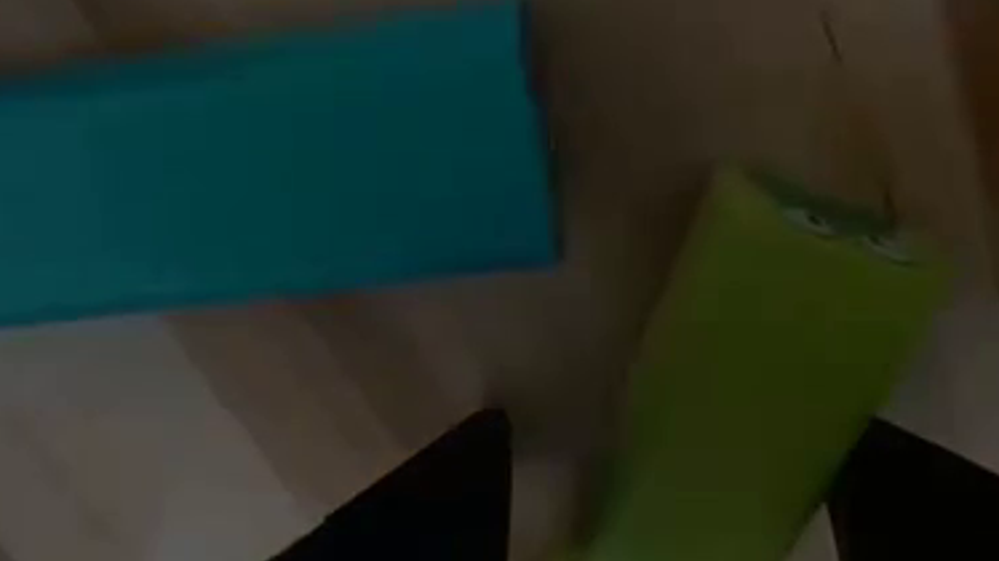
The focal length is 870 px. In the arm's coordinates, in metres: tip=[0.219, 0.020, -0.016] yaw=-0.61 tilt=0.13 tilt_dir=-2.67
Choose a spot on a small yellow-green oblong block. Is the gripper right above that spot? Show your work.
Small yellow-green oblong block: pixel (725, 436)
Going straight down, the gripper lands at: (676, 447)
Error right in the image ≈ 0.005 m
Error up in the image ≈ 0.014 m
Image right, in the arm's axes = (cos(yaw), sin(yaw)) = (cos(-0.61), sin(-0.61)) = (0.820, -0.573)
Image up, in the arm's axes = (-sin(yaw), cos(yaw)) = (0.573, 0.820)
Move = error right × image right + error up × image up = 0.005 × (0.820, -0.573) + 0.014 × (0.573, 0.820) = (0.012, 0.009) m
New position = tip + move = (0.219, 0.020) + (0.012, 0.009) = (0.231, 0.029) m
Distance to move = √(0.012² + 0.009²) = 0.015 m
Lined up (within 0.02 m)? 0.015 < 0.02, so yes
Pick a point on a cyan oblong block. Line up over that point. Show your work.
Cyan oblong block: pixel (166, 169)
Going straight down, the gripper lands at: (676, 447)
Error right in the image ≈ -0.042 m
Error up in the image ≈ 0.045 m
Image right, in the arm's axes = (cos(yaw), sin(yaw)) = (cos(-0.61), sin(-0.61)) = (0.820, -0.573)
Image up, in the arm's axes = (-sin(yaw), cos(yaw)) = (0.573, 0.820)
Move = error right × image right + error up × image up = -0.042 × (0.820, -0.573) + 0.045 × (0.573, 0.820) = (-0.009, 0.061) m
New position = tip + move = (0.219, 0.020) + (-0.009, 0.061) = (0.210, 0.081) m
Distance to move = √((-0.009)² + 0.061²) = 0.062 m
Already lined up (within 0.02 m)? 0.062 ≥ 0.02, so no
